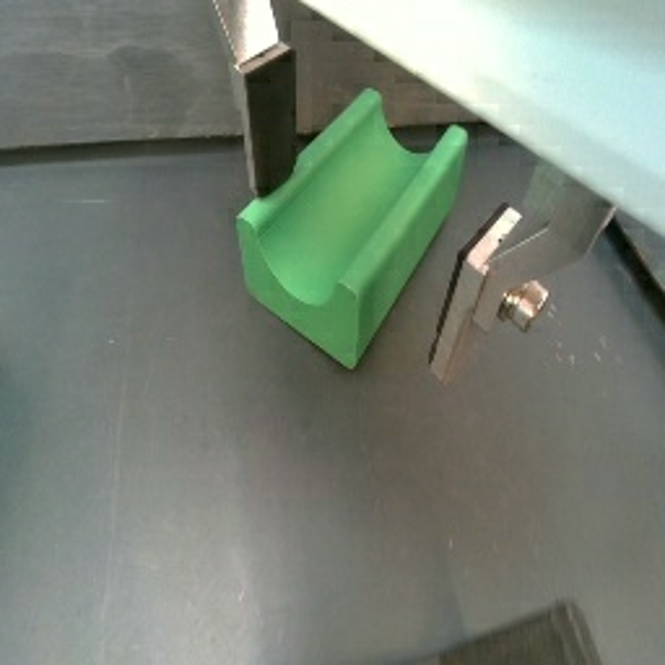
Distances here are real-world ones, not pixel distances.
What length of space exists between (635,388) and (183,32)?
261 mm

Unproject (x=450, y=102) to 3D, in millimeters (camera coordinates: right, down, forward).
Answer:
(78, -108, 250)

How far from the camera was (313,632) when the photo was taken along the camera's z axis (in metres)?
0.13

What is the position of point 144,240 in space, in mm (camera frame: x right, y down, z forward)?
(-90, -36, 202)

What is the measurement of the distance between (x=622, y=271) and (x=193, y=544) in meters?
0.23

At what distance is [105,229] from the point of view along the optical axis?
0.671ft

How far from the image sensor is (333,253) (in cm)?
18.0

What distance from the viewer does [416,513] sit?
14.7 centimetres

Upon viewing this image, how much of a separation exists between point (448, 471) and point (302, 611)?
0.07 metres

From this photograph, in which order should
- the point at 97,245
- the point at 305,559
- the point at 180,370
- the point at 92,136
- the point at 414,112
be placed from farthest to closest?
the point at 414,112 → the point at 92,136 → the point at 97,245 → the point at 180,370 → the point at 305,559

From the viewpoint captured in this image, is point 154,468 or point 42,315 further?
point 42,315

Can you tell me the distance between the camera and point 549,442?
16.3cm

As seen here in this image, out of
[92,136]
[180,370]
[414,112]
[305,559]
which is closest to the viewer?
[305,559]

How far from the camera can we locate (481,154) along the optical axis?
0.25 meters

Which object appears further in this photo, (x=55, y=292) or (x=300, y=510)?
(x=55, y=292)

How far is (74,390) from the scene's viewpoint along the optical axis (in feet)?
0.53

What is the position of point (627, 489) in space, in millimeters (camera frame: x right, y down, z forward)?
(117, 45, 156)

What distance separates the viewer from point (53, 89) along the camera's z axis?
0.709ft

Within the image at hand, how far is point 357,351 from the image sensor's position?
0.16 meters

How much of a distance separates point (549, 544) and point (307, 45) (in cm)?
22.0

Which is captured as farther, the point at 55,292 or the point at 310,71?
the point at 310,71

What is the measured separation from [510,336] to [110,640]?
0.18 m
